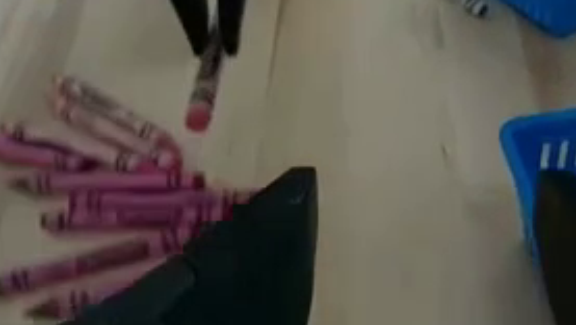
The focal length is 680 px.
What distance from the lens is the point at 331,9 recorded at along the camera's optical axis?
381 mm

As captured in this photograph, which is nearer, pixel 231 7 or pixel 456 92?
pixel 231 7

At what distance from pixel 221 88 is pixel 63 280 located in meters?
0.118

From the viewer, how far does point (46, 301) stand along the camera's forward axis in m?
0.284

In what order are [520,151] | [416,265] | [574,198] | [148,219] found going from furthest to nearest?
[148,219], [416,265], [520,151], [574,198]

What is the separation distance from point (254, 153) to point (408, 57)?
96 mm

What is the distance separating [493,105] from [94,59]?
0.216 m

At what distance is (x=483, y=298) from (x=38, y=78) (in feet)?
0.851

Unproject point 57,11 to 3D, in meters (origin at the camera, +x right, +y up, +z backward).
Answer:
(-0.137, 0.091, -0.414)

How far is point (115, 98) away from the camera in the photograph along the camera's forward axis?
1.174 feet

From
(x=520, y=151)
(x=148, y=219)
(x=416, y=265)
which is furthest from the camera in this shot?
(x=148, y=219)

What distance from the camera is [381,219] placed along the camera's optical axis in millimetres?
287

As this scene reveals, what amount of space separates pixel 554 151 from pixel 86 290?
19.1 cm

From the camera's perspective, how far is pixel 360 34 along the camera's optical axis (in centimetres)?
36.4

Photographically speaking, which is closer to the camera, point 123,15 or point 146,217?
point 146,217

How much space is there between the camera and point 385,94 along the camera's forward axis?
0.333 metres

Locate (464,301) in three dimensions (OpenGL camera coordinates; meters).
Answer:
(0.068, -0.053, -0.258)

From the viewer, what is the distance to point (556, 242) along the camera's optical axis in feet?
0.307

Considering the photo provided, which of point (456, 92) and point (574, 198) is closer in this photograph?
point (574, 198)

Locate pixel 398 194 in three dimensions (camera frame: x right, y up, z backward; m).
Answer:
(0.048, -0.014, -0.293)

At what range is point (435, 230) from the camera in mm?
280

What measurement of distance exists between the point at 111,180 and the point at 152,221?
30mm

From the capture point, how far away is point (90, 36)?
394mm
